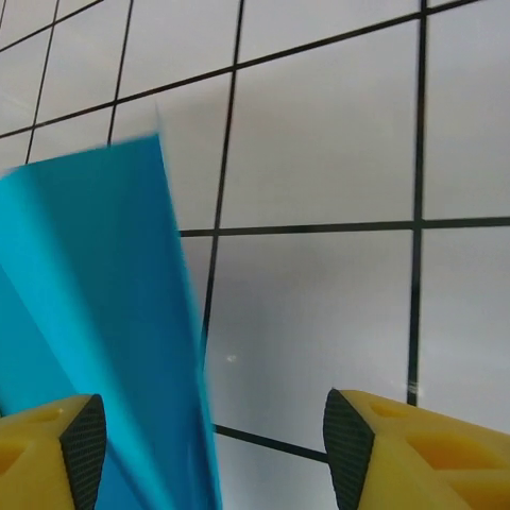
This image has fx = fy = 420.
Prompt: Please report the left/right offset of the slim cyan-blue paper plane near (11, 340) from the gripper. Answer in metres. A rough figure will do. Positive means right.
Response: -0.07

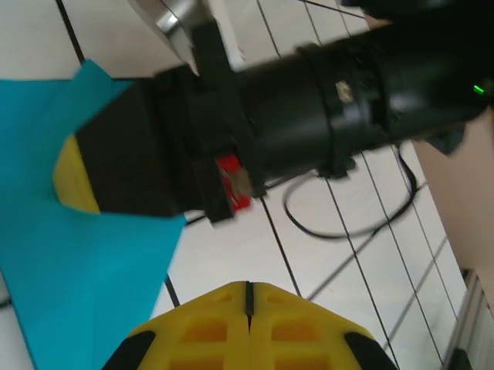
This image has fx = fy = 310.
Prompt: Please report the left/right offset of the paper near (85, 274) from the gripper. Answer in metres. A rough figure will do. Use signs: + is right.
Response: -0.08

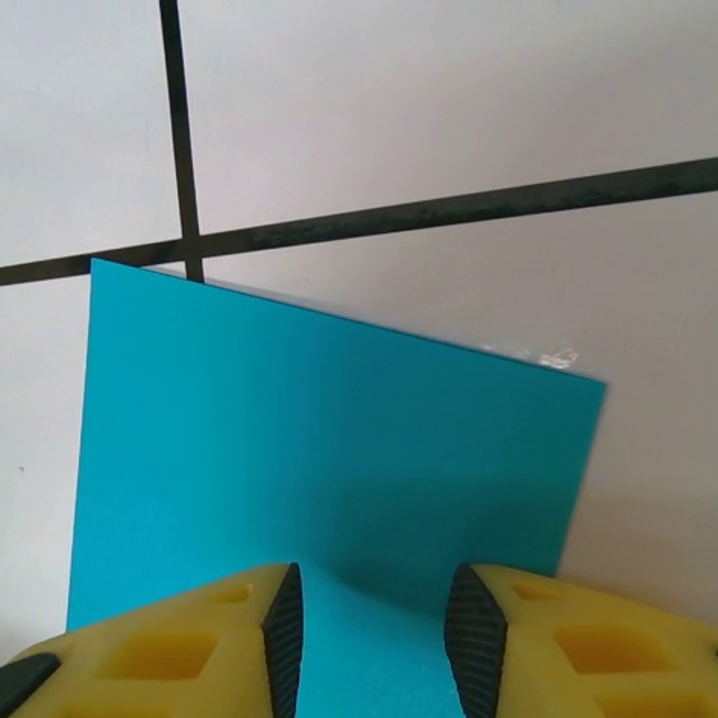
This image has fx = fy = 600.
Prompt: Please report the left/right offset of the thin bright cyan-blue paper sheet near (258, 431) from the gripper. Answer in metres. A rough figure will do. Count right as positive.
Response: -0.02

